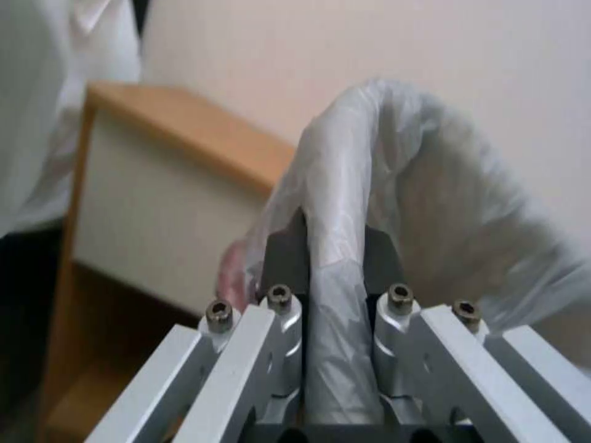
1. Check the photo: how much farther is the point at [384, 45] than the point at [35, 145]? Reply in plain English.
The gap is 10.3 inches.
2. Check the photo: how much farther is the point at [189, 60] than the point at [39, 74]? Reply in plain English.
The gap is 11.7 inches.
3. Check the photo: how much farther is the point at [108, 35] than the point at [31, 33]? Reply in plain English.
The gap is 5.0 inches.
4. Could you estimate how far the point at [244, 207] is from the camera? Reply in plain English.
About 14.0 inches.
